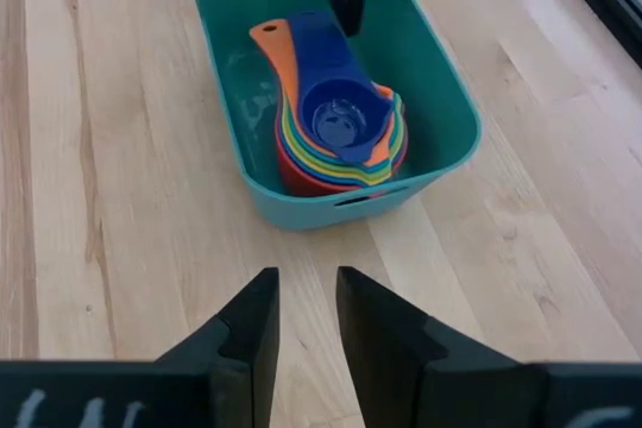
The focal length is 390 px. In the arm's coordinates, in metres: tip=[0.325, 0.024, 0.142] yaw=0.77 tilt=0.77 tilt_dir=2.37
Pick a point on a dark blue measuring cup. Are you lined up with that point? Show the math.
Dark blue measuring cup: at (345, 111)
Spot straight below the gripper: (292, 337)
Offset right in the image ~ 0.033 m
Offset up in the image ~ 0.126 m
Image right, in the arm's axes = (cos(yaw), sin(yaw)) = (cos(0.77), sin(0.77)) = (0.718, 0.696)
Image up, in the arm's axes = (-sin(yaw), cos(yaw)) = (-0.696, 0.718)
Move = offset right * image right + offset up * image up = 0.033 * (0.718, 0.696) + 0.126 * (-0.696, 0.718) = (-0.064, 0.113) m
Target = tip + move = (0.325, 0.024) + (-0.064, 0.113) = (0.261, 0.137) m
Distance to move = sqrt((-0.064)**2 + 0.113**2) = 0.130 m
Lined up (within 0.02 m)? 0.130 >= 0.02, so no
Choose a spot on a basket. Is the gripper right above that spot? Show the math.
Basket: at (403, 58)
Spot straight below the gripper: (292, 337)
Offset right in the image ~ 0.083 m
Offset up in the image ~ 0.189 m
Image right, in the arm's axes = (cos(yaw), sin(yaw)) = (cos(0.77), sin(0.77)) = (0.718, 0.696)
Image up, in the arm's axes = (-sin(yaw), cos(yaw)) = (-0.696, 0.718)
Move = offset right * image right + offset up * image up = 0.083 * (0.718, 0.696) + 0.189 * (-0.696, 0.718) = (-0.072, 0.193) m
Target = tip + move = (0.325, 0.024) + (-0.072, 0.193) = (0.253, 0.217) m
Distance to move = sqrt((-0.072)**2 + 0.193**2) = 0.206 m
Lined up (within 0.02 m)? 0.206 >= 0.02, so no
